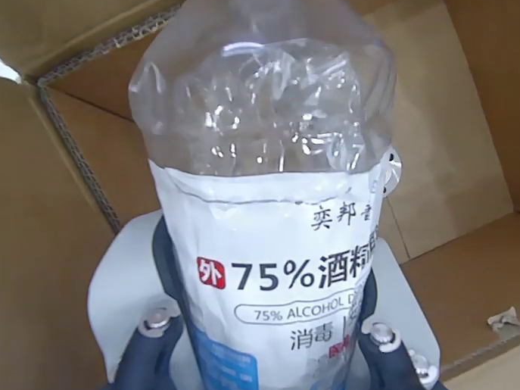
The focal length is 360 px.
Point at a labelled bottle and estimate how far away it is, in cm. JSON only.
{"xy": [260, 97], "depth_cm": 6.7}
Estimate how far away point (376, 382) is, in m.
0.086
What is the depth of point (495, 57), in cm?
29.0
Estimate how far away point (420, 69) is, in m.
0.324
